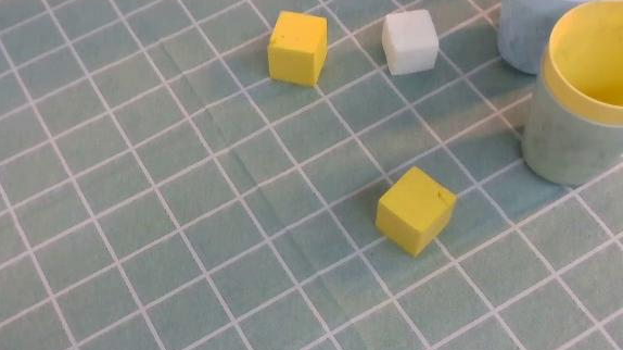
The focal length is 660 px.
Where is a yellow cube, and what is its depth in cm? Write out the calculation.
Position in the image: (299, 39)
Opposite edges: (291, 81), (303, 14)
Apparent size = √((303 - 291)² + (81 - 14)²) = 68 px
Actual size ≈ 4.8 cm
Depth = focal length × actual size / apparent size = 660 × 4.8 / 68 = 46.6 cm
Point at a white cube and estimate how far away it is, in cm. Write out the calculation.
Position in the image: (409, 35)
Opposite edges: (384, 46), (436, 37)
Apparent size = √((436 - 384)² + (46 - 37)²) = 53 px
Actual size ≈ 3.9 cm
Depth = focal length × actual size / apparent size = 660 × 3.9 / 53 = 48.6 cm
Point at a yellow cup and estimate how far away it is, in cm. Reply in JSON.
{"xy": [583, 59], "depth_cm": 41.7}
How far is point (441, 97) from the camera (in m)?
0.496
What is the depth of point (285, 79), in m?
0.510
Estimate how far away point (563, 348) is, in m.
0.406
